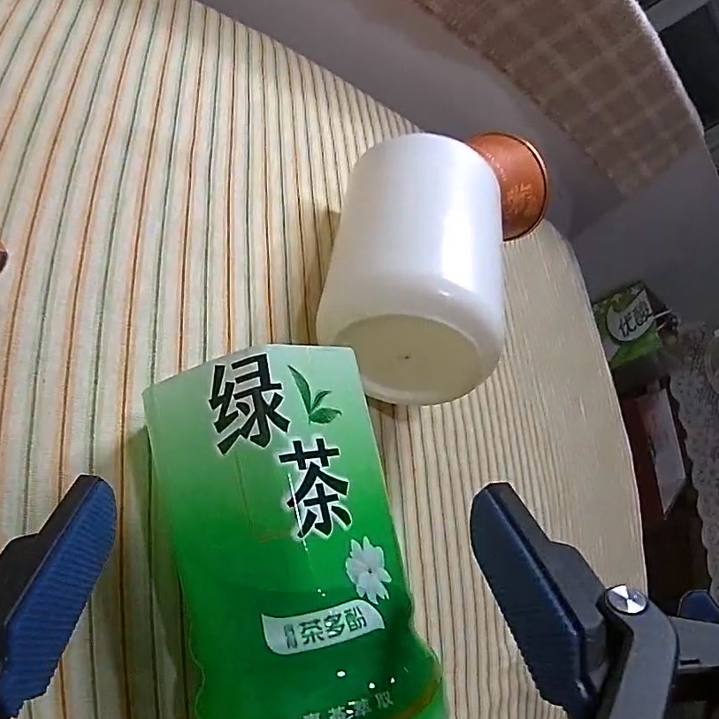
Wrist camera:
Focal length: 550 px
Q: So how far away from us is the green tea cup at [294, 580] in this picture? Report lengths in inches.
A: Estimated at 4.3 in.
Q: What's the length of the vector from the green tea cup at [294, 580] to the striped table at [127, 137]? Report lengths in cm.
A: About 16.7 cm, straight-line.
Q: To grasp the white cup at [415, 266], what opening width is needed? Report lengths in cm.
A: Best guess: 6.6 cm.
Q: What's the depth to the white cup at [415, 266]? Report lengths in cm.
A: Around 17.3 cm.
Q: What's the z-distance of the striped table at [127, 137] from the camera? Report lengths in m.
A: It's about 0.192 m away.
